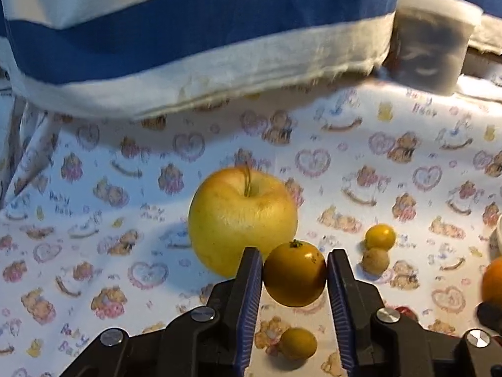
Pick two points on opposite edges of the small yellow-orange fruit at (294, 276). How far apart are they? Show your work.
Physical size ~ 2.8 cm
Endpoints: (290, 307), (299, 240)
Size in the image = sqrt((299 - 290)**2 + (307 - 240)**2) = 68 px
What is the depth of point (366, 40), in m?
0.237
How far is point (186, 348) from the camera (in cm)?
6.2
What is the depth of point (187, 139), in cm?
30.4
